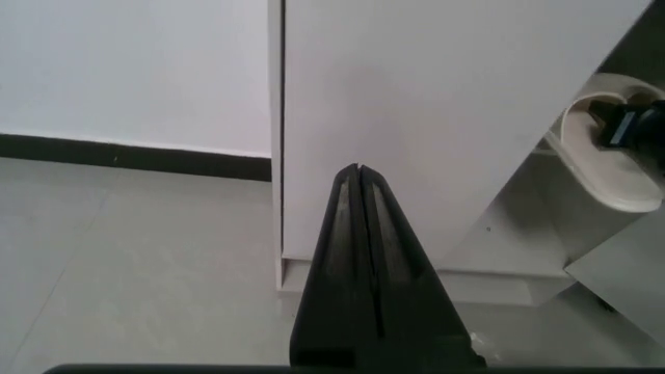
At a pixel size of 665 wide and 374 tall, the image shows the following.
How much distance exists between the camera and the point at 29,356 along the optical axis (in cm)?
47.4

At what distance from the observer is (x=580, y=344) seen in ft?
1.934

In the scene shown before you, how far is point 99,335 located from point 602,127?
0.684 metres

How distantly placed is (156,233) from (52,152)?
0.847ft

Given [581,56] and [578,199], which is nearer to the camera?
[581,56]

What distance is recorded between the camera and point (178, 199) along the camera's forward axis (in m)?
0.643

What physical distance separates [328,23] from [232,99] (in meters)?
0.364

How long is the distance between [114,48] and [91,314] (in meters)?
0.400

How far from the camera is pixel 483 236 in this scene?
51.9 centimetres

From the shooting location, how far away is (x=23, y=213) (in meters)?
0.593

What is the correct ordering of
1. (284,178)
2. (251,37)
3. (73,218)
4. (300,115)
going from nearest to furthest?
(300,115) < (284,178) < (251,37) < (73,218)

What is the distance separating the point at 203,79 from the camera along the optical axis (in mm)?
532

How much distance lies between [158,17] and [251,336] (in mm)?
481

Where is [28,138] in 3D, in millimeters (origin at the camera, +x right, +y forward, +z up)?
(-547, 615, 93)

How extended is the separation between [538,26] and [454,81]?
0.062 meters

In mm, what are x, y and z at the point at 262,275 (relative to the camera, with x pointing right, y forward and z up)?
(-117, 583, -147)

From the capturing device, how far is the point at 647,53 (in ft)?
1.386

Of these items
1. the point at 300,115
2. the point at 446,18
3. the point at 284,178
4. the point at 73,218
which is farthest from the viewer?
the point at 73,218

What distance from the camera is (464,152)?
1.020 feet

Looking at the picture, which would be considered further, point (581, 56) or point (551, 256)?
point (551, 256)

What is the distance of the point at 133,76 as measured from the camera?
53.2 cm

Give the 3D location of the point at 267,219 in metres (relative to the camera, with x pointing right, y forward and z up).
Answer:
(-0.119, 0.641, -0.056)

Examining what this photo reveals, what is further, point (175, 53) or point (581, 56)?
point (175, 53)
